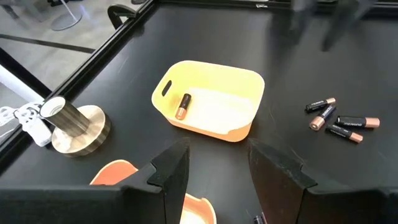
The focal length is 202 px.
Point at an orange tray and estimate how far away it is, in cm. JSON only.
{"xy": [115, 171], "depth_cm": 26.6}
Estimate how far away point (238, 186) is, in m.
0.28
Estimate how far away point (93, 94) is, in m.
0.44
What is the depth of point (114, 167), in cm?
26.1
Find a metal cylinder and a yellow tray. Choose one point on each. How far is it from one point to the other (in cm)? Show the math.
Metal cylinder: at (72, 125), depth ≈ 33.7 cm
Yellow tray: at (212, 106), depth ≈ 36.3 cm
Offset across the image ≈ 24.0 cm
Depth offset = 36.3 - 33.7 = 2.6 cm
Total distance = √(offset across the image² + depth offset²) = √(24.0² + 2.6²) = 24.1 cm
